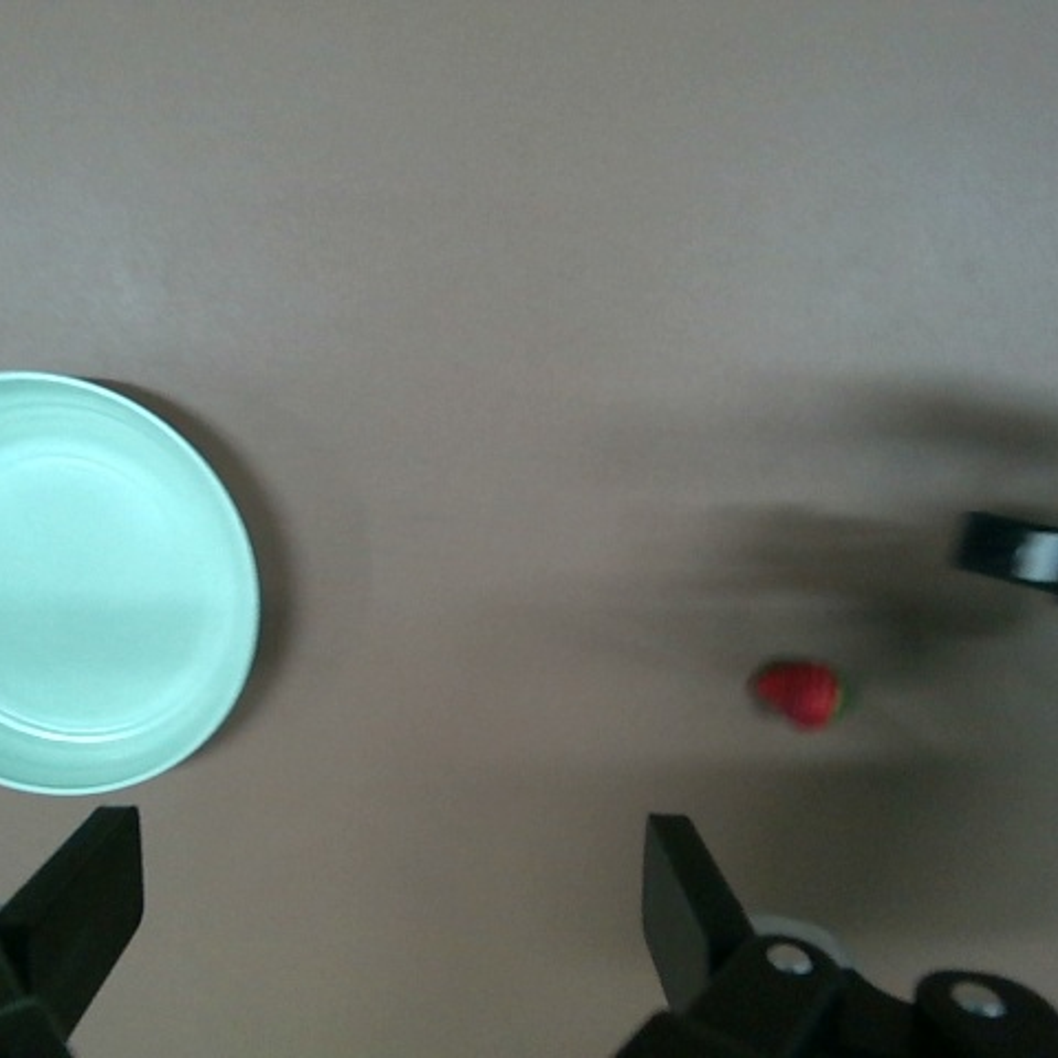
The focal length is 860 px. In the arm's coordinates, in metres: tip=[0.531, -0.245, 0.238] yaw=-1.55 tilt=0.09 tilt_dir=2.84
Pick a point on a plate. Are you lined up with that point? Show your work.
Plate: at (42, 580)
Spot straight below the gripper: (440, 580)
Offset right in the picture ≈ -0.191 m
Offset up in the picture ≈ 0.002 m
Picture right, in the arm's axes = (cos(yaw), sin(yaw)) = (cos(-1.55), sin(-1.55)) = (0.021, -1.000)
Picture up, in the arm's axes = (-sin(yaw), cos(yaw)) = (1.000, 0.021)
Move = offset right · picture right + offset up · picture up = -0.191 · (0.021, -1.000) + 0.002 · (1.000, 0.021) = (-0.002, 0.191) m
New position = tip + move = (0.531, -0.245) + (-0.002, 0.191) = (0.529, -0.054) m
Distance to move = √((-0.002)² + 0.191²) = 0.191 m
Lined up (within 0.02 m)? 0.191 ≥ 0.02, so no
